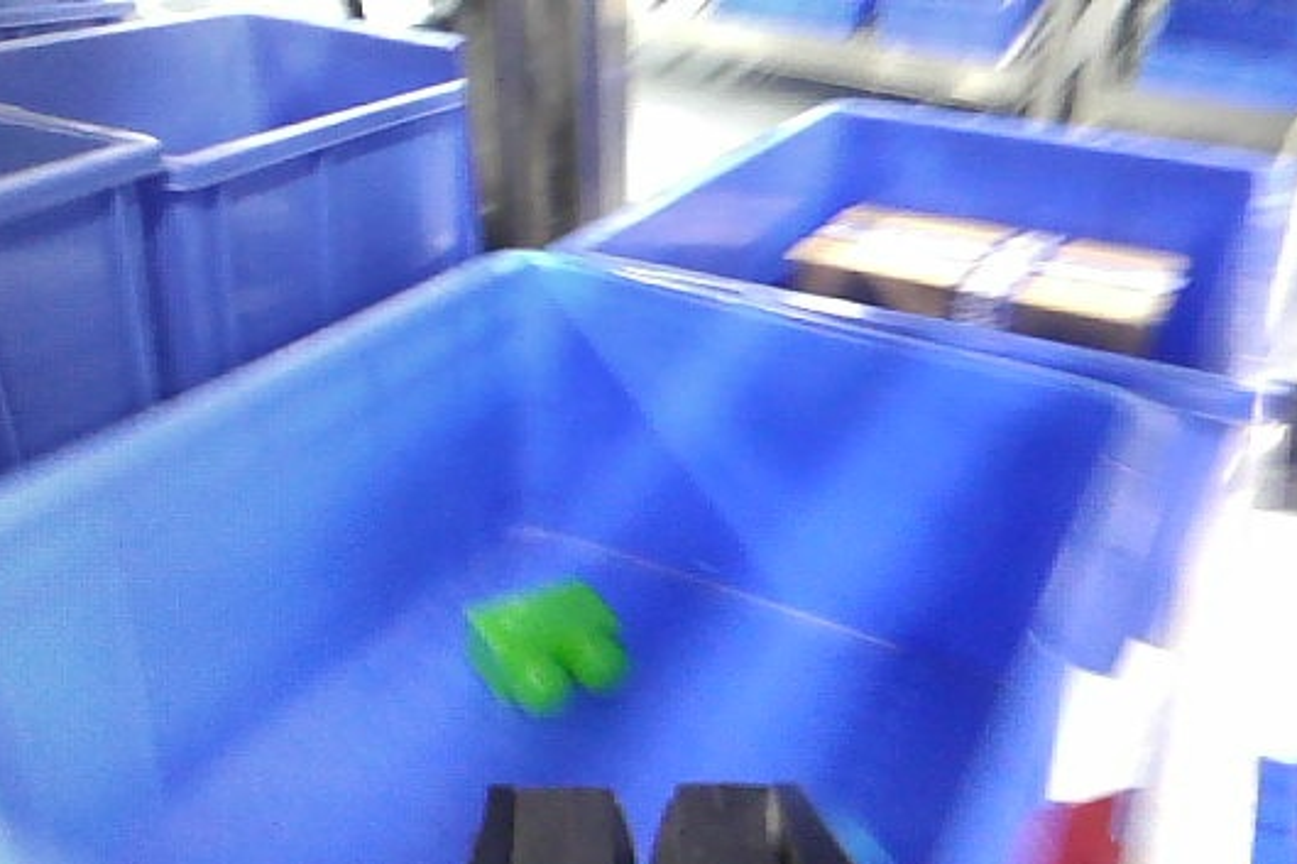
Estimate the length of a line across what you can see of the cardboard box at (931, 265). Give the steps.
Physical size ≈ 27.6 cm
Edges: (798, 243), (1170, 306)
Apparent size = √((1170 − 798)² + (306 − 243)²) = 377 px
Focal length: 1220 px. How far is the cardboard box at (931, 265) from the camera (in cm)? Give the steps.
Distance from the camera = focal length × physical size / apparent size = 1220 × 27.6 / 377 = 89.3 cm
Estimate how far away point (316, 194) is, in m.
0.794
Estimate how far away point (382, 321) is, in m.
0.534
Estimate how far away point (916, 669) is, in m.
0.595
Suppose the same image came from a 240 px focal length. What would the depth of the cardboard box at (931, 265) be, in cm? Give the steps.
Distance from the camera = focal length × physical size / apparent size = 240 × 27.6 / 377 = 17.6 cm
